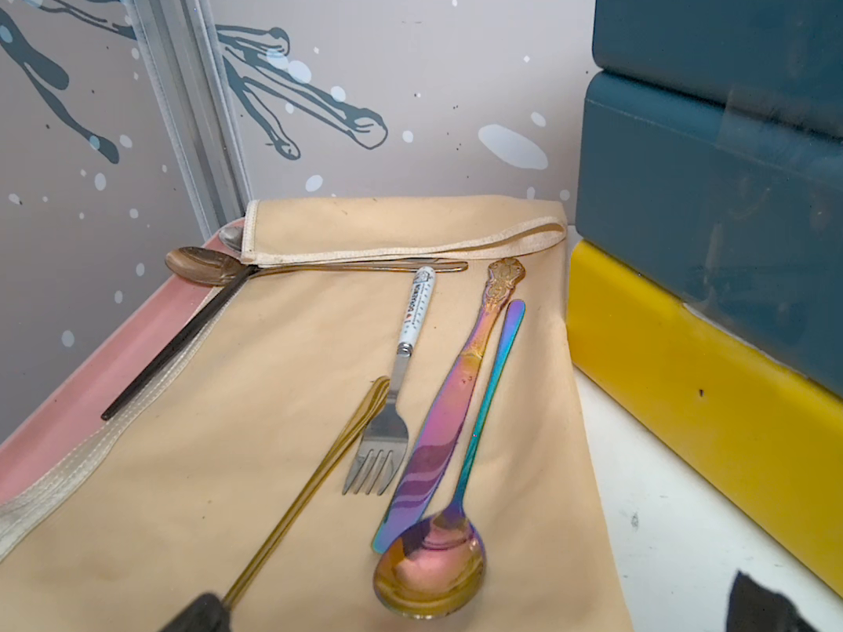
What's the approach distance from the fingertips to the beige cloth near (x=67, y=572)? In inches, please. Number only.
3.0
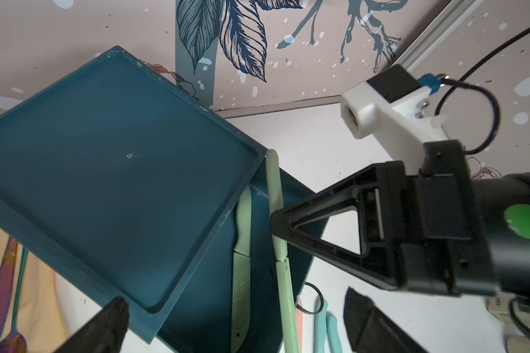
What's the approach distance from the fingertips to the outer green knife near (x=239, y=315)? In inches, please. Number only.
3.0
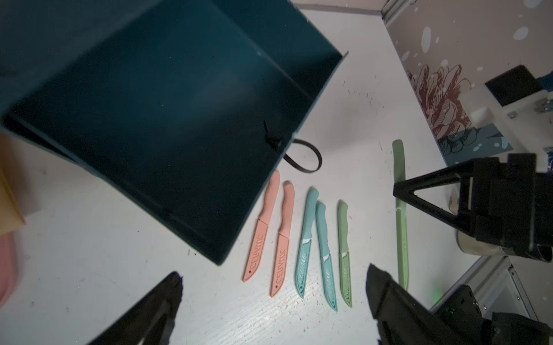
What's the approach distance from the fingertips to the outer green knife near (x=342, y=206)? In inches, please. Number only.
9.8
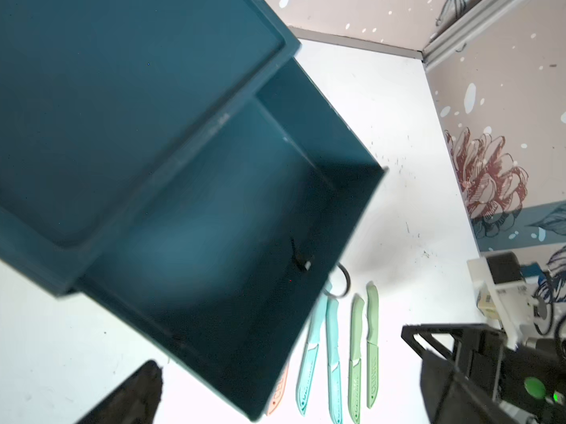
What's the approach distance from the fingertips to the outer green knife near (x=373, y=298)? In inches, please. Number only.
11.5
